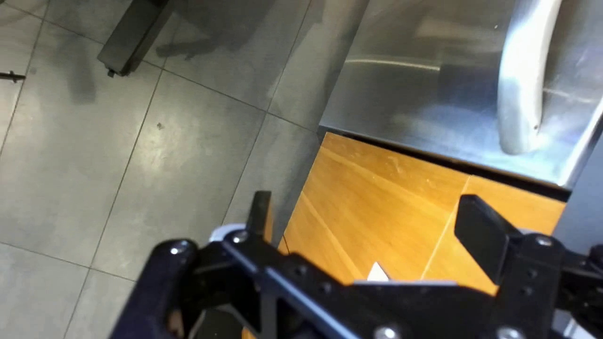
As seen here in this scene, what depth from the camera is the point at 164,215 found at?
99.5 cm

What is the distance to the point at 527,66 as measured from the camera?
0.24 metres

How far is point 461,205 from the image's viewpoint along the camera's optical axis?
15.8cm

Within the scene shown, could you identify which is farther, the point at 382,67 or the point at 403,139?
the point at 382,67

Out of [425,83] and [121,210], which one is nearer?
[425,83]

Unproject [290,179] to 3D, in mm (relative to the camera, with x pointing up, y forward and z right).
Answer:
(-30, 1015, -33)

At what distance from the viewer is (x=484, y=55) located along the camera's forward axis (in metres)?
0.34

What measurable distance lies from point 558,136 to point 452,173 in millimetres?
137

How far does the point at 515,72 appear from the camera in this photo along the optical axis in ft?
0.82

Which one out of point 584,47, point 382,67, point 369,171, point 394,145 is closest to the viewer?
point 584,47

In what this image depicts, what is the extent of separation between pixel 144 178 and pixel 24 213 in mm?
321

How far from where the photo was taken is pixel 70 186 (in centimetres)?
94.1

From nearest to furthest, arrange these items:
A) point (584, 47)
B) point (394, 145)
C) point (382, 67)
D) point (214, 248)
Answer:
point (214, 248), point (584, 47), point (394, 145), point (382, 67)

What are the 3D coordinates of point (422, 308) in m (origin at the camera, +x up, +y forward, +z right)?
(-0.035, 0.088, 0.031)

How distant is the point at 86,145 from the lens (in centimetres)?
92.9

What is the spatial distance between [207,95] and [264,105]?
0.520 feet

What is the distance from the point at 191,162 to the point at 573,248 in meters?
0.91

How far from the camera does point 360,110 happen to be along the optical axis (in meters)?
0.65

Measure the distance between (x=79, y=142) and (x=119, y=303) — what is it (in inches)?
18.94

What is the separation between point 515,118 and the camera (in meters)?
0.25

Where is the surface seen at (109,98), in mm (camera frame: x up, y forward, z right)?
(188, 916, -511)

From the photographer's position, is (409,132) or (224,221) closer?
(409,132)

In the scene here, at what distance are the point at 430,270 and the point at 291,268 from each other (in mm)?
289
